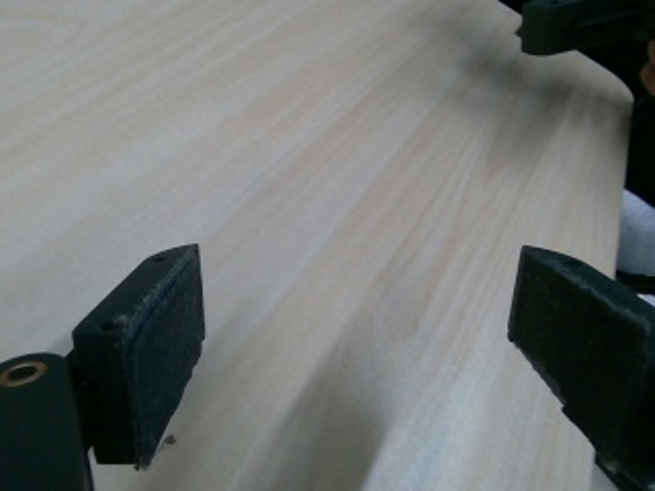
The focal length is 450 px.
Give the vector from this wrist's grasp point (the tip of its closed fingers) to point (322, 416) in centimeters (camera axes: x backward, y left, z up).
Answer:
(-0.1, 0.9, -3.6)

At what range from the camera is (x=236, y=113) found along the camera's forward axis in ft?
0.55

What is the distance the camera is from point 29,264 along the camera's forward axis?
0.361 ft

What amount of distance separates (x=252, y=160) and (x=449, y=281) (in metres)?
0.08

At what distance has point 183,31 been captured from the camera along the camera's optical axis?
18.7cm

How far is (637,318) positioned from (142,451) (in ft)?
0.26

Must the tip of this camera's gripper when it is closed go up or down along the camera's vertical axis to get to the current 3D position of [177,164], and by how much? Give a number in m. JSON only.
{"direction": "up", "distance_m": 0.034}

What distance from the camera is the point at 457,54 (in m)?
0.26

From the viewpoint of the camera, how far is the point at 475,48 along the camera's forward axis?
0.904ft

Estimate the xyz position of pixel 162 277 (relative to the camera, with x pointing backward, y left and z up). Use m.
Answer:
(-0.079, 0.029, -0.006)

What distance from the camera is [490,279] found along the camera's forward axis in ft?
0.54

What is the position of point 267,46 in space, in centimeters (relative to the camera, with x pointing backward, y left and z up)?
(-20.2, 2.8, 9.1)

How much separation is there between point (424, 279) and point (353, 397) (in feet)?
0.17

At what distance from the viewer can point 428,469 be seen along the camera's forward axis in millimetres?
116

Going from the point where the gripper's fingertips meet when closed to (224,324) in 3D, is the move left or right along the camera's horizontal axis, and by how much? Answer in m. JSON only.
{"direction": "left", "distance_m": 0.035}

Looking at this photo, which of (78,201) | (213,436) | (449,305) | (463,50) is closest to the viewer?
(213,436)

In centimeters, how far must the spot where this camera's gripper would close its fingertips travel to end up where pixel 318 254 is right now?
3.2

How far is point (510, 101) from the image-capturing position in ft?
0.82

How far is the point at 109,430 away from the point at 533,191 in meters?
0.20

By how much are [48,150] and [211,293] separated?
6.7 cm

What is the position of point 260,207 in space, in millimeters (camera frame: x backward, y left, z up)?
(-146, 22, 12)

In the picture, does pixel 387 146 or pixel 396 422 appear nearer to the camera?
pixel 396 422

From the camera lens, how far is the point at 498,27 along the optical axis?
1.001 ft

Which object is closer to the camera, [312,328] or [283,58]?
[312,328]

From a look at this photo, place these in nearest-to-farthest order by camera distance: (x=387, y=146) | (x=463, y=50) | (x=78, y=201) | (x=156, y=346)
(x=156, y=346) → (x=78, y=201) → (x=387, y=146) → (x=463, y=50)

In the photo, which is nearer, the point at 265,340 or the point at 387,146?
the point at 265,340

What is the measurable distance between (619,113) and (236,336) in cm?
29.6
